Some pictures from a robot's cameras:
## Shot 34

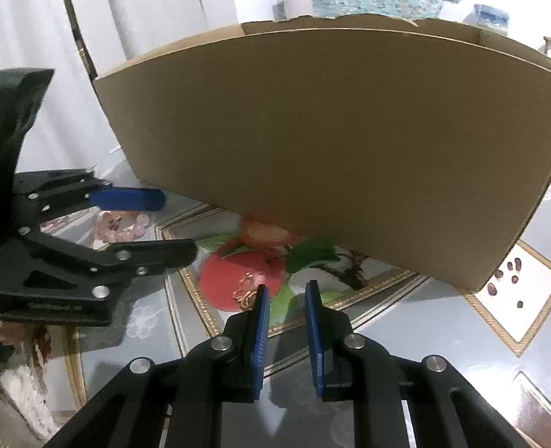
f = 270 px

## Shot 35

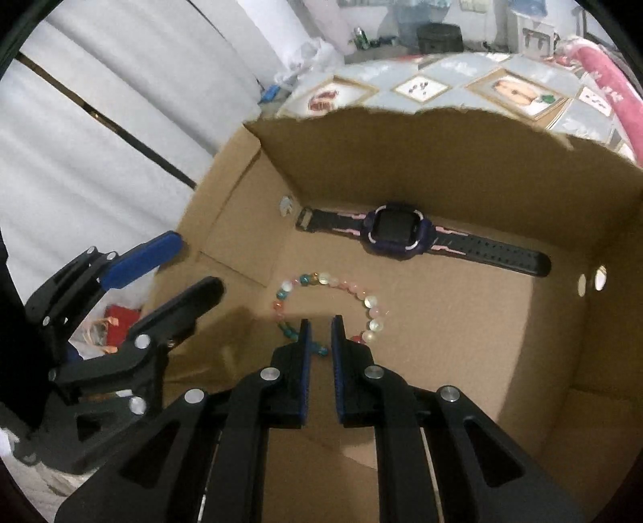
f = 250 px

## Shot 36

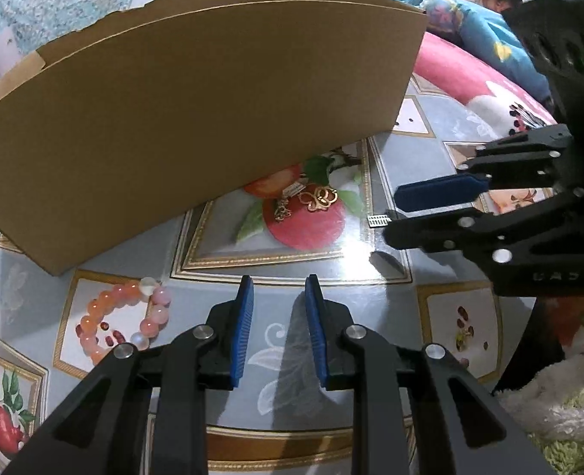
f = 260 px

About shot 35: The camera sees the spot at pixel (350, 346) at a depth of 10.0 centimeters.
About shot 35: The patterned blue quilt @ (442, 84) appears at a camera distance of 23.6 centimeters.
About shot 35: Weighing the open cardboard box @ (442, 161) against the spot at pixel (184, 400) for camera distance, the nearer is the spot at pixel (184, 400).
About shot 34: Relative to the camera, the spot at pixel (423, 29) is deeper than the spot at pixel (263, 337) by 8.8 centimeters.
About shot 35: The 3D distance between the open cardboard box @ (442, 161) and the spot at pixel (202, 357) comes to 22.9 centimeters.
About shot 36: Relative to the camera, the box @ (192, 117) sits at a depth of 10.5 centimeters.
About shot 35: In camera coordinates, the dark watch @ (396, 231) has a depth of 18.1 centimeters.
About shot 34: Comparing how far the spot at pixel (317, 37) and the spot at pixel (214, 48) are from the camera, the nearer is the spot at pixel (317, 37).
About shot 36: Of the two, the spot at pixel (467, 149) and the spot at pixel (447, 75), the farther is the spot at pixel (447, 75).
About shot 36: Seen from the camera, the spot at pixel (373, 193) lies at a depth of 17.2 centimeters.
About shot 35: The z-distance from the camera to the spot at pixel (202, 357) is 18.1 centimeters.
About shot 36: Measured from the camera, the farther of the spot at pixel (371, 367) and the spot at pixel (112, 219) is the spot at pixel (112, 219).
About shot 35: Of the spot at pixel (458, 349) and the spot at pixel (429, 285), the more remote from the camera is the spot at pixel (429, 285).
